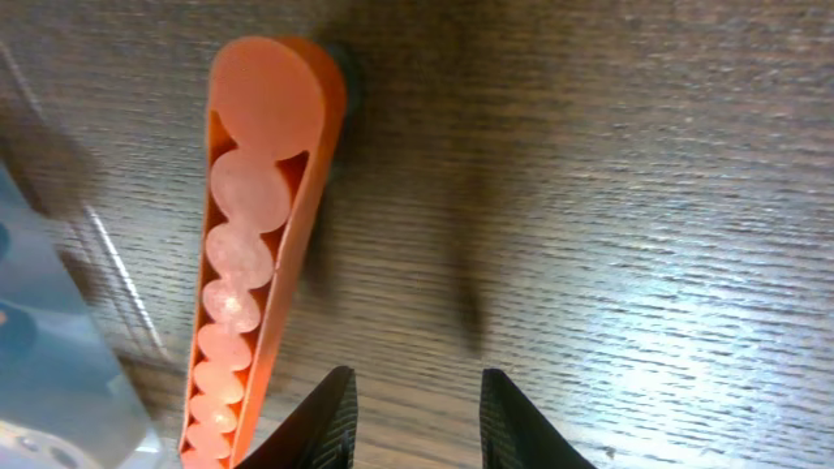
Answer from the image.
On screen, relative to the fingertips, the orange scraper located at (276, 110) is higher.
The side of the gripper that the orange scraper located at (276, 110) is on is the left.
